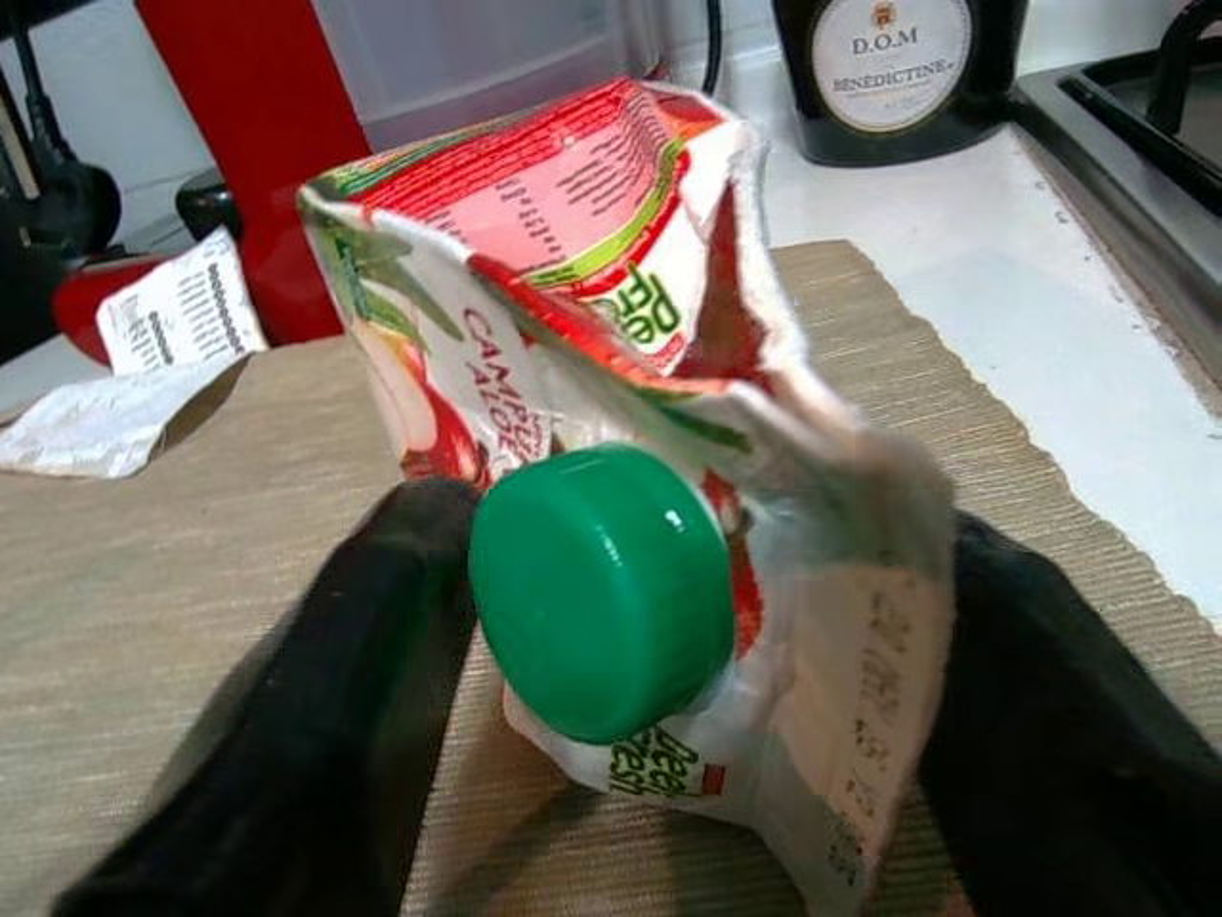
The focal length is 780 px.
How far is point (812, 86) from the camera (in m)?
0.308
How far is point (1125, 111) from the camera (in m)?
0.251
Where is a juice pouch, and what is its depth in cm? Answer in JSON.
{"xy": [545, 234], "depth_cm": 12.0}
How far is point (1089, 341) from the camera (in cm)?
17.2
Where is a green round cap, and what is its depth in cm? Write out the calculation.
Location: (600, 558)
Endpoints: (559, 457), (651, 722)
Size in pixels = sqrt((651 - 559)^2 + (722 - 457)^2) = 281 px
Actual size ≈ 2.7 cm
Distance from the camera = focal length * actual size / size in pixels = 780 * 2.7 / 281 = 7.5 cm
